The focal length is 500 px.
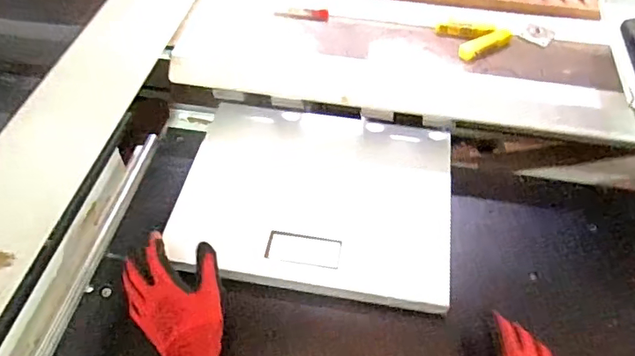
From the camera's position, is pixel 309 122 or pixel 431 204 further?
pixel 309 122

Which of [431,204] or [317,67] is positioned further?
[317,67]

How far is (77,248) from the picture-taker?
74.1 centimetres

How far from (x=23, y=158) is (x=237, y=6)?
455 mm

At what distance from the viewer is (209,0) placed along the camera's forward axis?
2.657 feet

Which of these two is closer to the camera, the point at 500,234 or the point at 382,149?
the point at 500,234

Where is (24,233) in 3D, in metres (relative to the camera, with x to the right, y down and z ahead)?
(-0.279, 0.052, 0.474)

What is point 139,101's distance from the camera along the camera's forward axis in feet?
3.01

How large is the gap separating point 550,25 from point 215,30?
21.05 inches

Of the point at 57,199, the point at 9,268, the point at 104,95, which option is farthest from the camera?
the point at 104,95

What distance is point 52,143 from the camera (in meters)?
0.51

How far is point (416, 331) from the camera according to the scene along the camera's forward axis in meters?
0.63

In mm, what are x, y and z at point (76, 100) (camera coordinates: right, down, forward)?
(-260, -84, 537)

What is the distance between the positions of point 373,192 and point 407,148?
4.09 inches

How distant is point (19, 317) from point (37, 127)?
28.9 centimetres

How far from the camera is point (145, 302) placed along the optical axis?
0.58 m

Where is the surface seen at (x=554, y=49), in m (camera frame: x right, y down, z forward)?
(0.378, -0.205, 0.797)

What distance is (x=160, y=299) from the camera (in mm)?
564

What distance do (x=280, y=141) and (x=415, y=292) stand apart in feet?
1.04

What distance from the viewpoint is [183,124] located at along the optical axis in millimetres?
1159

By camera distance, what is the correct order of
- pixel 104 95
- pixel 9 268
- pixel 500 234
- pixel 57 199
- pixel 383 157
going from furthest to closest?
pixel 383 157 → pixel 500 234 → pixel 104 95 → pixel 57 199 → pixel 9 268

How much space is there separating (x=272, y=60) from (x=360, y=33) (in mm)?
147

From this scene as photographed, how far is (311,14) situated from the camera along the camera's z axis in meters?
0.81
